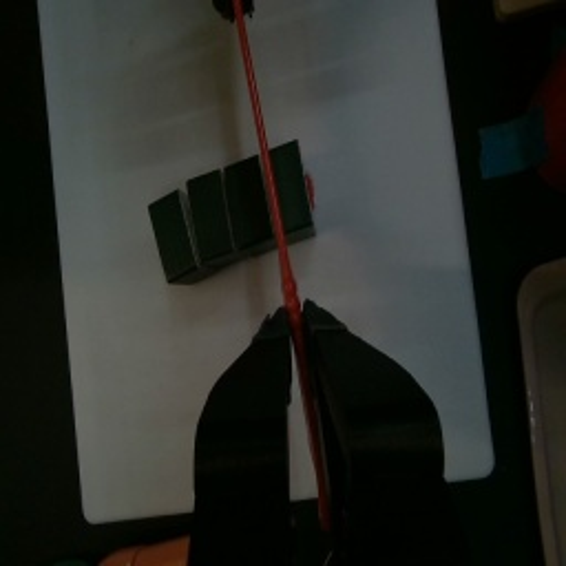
Could you work out the distance between the surface at (500, 290) and the blocks seen at (231, 217)? Tell me briefly. -> It's about 6.5 inches.
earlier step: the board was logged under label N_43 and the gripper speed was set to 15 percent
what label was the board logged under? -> N_43
What's the distance from my viewpoint to the surface at (120, 452)? Tell me briefly. -> Roughly 9.2 inches.
Report the depth value at the blocks seen at (231, 217). Tell me briefly. -> The blocks seen at (231, 217) sit about 7.5 inches away.
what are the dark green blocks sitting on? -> a white board
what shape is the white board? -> rectangle with rounded corners
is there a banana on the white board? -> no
Relative to the surface at (467, 215), how far back does the surface at (67, 149) sit? Tell me briefly. -> Something like 1.5 inches.
